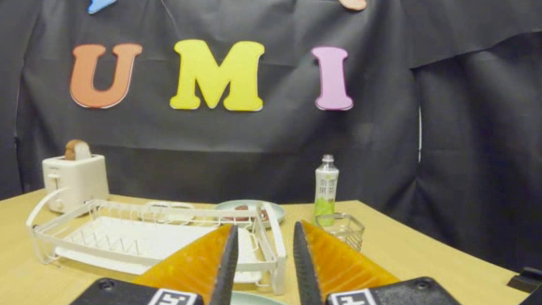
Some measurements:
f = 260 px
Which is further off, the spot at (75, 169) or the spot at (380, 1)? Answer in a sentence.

Of the spot at (75, 169) and the spot at (380, 1), the one sitting further away is the spot at (380, 1).

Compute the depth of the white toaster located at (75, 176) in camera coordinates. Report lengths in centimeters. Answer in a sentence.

Measured from the camera, the white toaster located at (75, 176) is 50.9 centimetres away.

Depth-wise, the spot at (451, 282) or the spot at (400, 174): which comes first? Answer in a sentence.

Checking the spot at (451, 282) against the spot at (400, 174), the one with less depth is the spot at (451, 282).

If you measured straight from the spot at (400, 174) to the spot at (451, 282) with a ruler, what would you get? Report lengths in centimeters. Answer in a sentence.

The real-world distance between the spot at (400, 174) and the spot at (451, 282) is approximately 81.4 centimetres.

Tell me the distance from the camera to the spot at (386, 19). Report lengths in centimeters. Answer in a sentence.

The image puts the spot at (386, 19) at a depth of 100.7 centimetres.

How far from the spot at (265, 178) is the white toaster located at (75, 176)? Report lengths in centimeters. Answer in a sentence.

The actual distance between the white toaster located at (75, 176) and the spot at (265, 178) is close to 65.1 centimetres.

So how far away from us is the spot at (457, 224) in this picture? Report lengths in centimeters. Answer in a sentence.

The camera is separated from the spot at (457, 224) by 77.7 centimetres.

